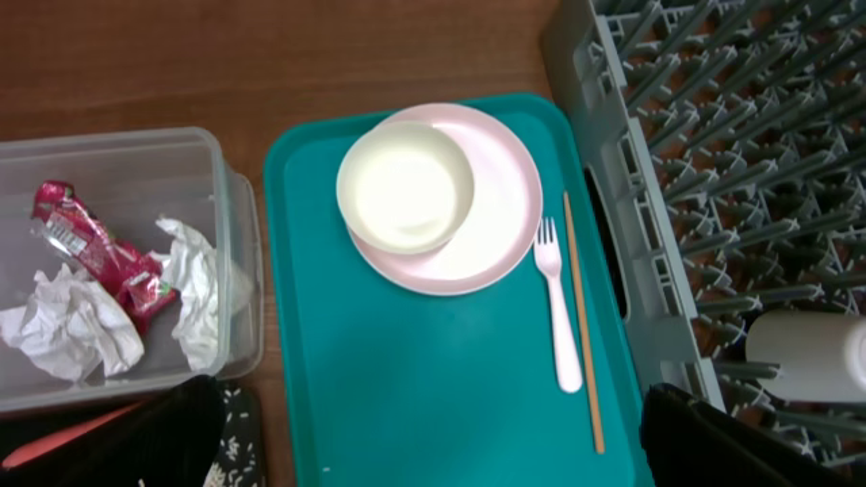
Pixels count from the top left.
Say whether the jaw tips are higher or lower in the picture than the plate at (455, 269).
lower

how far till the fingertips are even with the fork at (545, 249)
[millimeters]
301 mm

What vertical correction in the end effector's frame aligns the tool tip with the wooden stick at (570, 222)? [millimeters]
down by 96 mm

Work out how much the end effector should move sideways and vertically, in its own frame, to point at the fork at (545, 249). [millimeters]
right by 105 mm, down by 115 mm

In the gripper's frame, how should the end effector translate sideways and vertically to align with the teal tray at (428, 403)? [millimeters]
left by 5 mm, down by 226 mm

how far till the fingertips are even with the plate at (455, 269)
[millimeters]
287 mm

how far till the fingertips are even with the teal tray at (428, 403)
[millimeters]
217 mm

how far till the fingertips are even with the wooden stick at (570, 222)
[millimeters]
322 mm

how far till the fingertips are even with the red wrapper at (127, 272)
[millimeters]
243 mm

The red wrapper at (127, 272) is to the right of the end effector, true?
no

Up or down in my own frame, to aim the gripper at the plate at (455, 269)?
down

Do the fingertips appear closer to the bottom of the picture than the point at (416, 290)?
yes

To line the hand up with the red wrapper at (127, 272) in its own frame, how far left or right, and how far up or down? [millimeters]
left by 254 mm, down by 108 mm

